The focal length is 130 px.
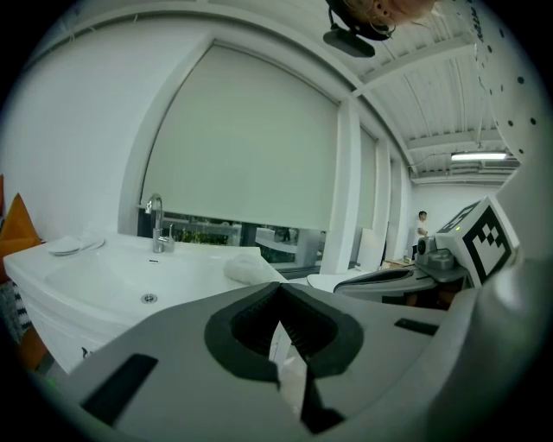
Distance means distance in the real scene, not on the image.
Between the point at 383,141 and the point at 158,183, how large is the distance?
285.4 cm

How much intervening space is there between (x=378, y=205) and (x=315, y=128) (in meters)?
1.472

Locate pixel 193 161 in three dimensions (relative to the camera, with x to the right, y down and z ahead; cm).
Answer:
(-51.9, -35.4, 67.7)

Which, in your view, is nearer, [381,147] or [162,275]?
[162,275]

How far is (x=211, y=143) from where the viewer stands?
711 millimetres

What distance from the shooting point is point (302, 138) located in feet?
3.355

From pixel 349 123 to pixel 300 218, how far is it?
1.210 m

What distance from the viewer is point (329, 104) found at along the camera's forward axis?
115.9cm

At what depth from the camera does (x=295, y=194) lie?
103.8 cm

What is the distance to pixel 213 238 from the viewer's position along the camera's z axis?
136.7 centimetres

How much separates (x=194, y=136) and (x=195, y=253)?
0.704 metres

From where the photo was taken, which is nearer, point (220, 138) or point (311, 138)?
point (220, 138)

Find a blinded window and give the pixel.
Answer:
[251, 146]

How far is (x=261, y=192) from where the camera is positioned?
90.3 cm

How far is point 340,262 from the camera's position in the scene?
3.814ft

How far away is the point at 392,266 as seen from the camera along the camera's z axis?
130.9 centimetres

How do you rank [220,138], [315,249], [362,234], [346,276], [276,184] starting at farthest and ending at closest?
1. [362,234]
2. [315,249]
3. [346,276]
4. [276,184]
5. [220,138]

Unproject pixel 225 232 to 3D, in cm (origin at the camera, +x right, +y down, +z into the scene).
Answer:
(-60.2, 14.9, 141.7)
